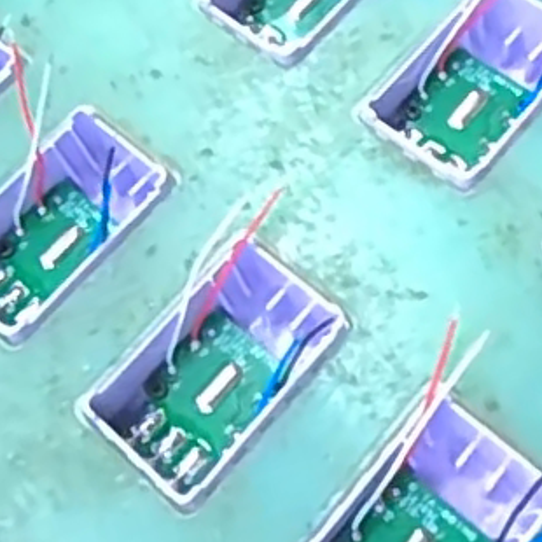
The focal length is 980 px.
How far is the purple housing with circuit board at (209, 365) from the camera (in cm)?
12.8
